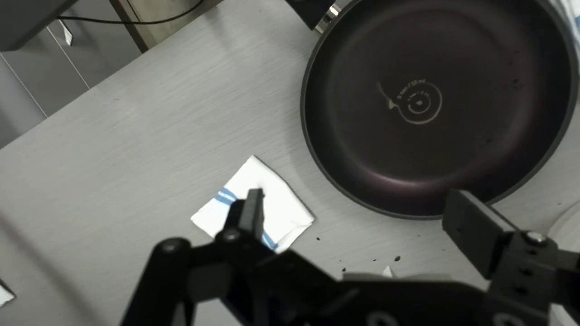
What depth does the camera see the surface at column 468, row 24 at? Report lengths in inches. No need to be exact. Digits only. 16
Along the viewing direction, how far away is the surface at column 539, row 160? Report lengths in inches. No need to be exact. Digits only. 15
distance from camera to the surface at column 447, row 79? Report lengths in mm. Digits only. 431
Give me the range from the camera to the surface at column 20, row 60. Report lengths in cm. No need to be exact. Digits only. 105
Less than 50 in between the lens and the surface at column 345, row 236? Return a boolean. true
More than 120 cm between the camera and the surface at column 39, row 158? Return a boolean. false
